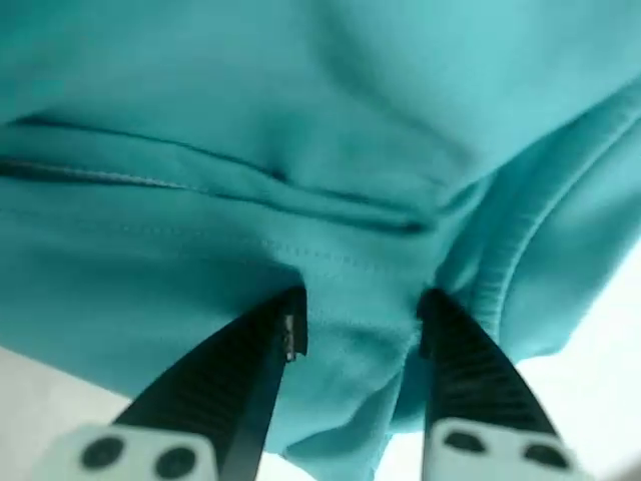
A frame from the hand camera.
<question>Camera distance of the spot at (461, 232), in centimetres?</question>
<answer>Somewhere near 12.0 cm.</answer>
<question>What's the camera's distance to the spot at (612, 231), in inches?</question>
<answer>Around 4.4 in.</answer>
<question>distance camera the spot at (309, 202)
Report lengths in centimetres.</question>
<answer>Looks like 11.5 cm.</answer>
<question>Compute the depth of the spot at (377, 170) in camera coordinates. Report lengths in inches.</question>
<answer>It's roughly 4.4 in from the lens.</answer>
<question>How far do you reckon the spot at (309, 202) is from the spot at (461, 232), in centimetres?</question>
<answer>I get 4.1 cm.</answer>
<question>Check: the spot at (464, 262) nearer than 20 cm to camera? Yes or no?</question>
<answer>yes</answer>
